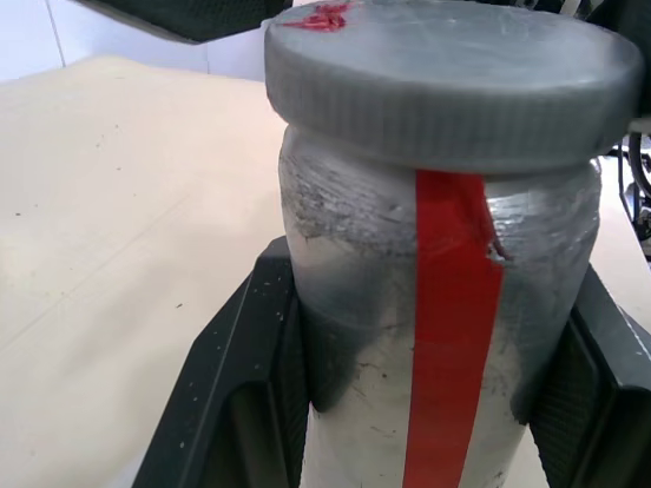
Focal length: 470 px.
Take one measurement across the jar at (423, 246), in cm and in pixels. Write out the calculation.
Real size ≈ 4.1 cm
Endpoints: (289, 246), (591, 246)
Size in pixels = 591 − 289 = 302 px
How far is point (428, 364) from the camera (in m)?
0.062
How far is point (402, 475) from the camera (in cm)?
7.4
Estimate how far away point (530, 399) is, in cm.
7.2
